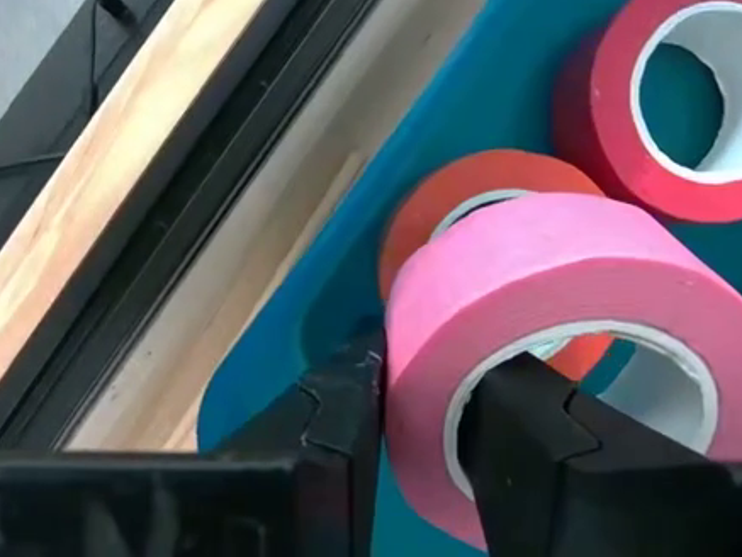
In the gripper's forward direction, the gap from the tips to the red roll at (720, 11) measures 44 millimetres.
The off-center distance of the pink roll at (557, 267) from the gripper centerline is 16 millimetres to the right.
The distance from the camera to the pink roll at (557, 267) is 76 millimetres.
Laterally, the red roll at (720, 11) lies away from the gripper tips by 73 millimetres to the right.
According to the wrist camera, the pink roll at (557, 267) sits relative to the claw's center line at 28 millimetres up.
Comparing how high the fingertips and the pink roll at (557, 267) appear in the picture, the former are lower.
